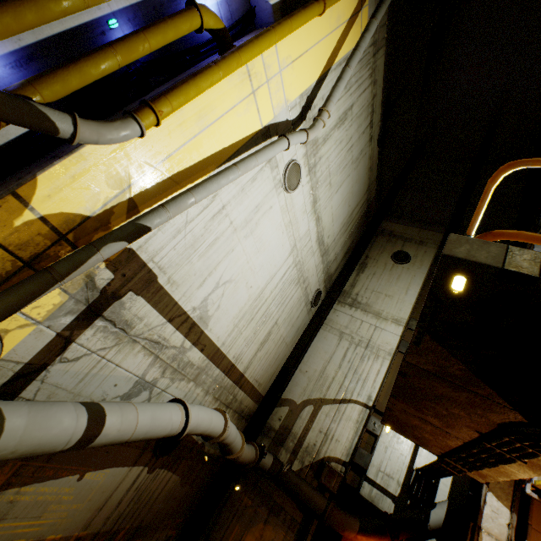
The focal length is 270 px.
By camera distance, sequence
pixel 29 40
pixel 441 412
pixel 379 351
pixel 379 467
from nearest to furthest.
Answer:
pixel 29 40 → pixel 441 412 → pixel 379 467 → pixel 379 351

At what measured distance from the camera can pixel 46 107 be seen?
8.40 ft

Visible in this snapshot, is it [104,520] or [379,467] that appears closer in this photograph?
[104,520]

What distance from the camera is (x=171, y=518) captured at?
738cm

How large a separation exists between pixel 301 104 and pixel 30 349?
6809 millimetres

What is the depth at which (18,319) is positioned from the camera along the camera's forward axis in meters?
3.19

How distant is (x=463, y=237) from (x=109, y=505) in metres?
7.50

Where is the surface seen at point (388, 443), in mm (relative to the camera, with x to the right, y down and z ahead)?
(3688, 5407, 8461)

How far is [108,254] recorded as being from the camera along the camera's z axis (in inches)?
131

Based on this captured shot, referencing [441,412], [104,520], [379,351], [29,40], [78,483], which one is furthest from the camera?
[379,351]

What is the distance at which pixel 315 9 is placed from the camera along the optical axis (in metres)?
5.11

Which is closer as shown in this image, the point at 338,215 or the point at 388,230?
the point at 338,215

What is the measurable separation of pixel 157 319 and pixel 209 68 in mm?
4051

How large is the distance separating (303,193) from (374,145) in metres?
5.69

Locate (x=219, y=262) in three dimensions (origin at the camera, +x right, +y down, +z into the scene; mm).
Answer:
(-1084, -170, 5734)

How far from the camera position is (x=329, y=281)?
1193cm

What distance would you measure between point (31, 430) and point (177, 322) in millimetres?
2825

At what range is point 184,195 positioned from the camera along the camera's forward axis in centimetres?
396

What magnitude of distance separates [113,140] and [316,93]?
5481 mm

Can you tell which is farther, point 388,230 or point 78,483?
point 388,230

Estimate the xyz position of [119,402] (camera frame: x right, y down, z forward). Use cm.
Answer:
(-202, 177, 363)

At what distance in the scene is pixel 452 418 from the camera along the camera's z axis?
3.86 m

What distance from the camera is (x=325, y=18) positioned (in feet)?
19.9
